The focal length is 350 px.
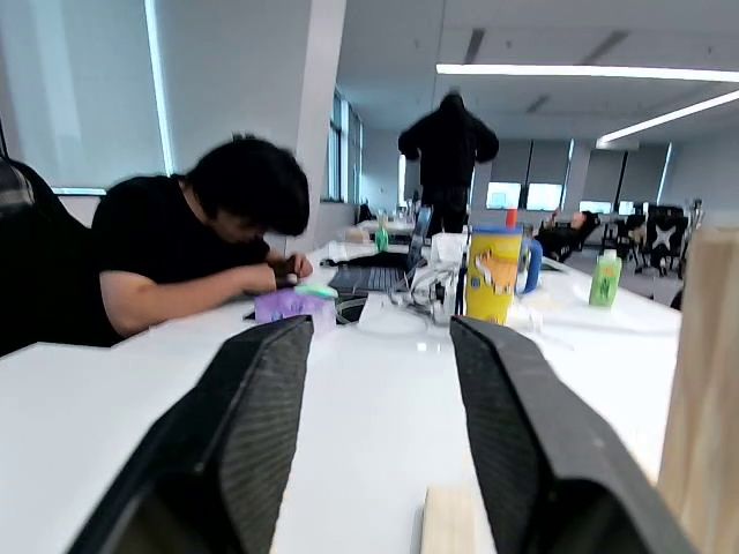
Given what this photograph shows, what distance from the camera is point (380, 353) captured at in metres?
0.576

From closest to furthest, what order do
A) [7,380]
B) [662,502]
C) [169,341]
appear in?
[662,502] < [7,380] < [169,341]

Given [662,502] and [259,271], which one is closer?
[662,502]

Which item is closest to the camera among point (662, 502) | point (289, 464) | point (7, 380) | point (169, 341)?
point (662, 502)

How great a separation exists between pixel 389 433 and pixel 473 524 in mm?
123

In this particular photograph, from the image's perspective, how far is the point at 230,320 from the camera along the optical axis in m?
0.703

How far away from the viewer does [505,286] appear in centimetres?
59.5

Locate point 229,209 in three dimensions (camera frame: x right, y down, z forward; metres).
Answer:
(-0.341, -0.214, 0.810)

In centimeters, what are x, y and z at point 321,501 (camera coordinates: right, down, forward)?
(-4.5, 16.2, 28.4)

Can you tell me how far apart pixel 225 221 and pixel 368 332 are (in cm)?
45.4

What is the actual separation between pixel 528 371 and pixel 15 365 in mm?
656

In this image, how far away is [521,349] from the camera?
71 mm

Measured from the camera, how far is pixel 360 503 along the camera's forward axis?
0.283m

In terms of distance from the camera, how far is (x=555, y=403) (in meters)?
0.060

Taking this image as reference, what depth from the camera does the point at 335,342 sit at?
62.2 cm

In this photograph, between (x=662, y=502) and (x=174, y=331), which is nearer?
(x=662, y=502)

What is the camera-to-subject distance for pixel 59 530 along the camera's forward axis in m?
0.244

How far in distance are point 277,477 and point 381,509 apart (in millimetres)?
243

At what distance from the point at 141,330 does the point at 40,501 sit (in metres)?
0.443

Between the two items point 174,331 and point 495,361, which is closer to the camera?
point 495,361

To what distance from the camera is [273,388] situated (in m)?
0.071

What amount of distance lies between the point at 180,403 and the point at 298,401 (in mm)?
32

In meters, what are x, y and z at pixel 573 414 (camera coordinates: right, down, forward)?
(0.033, 0.019, 0.058)
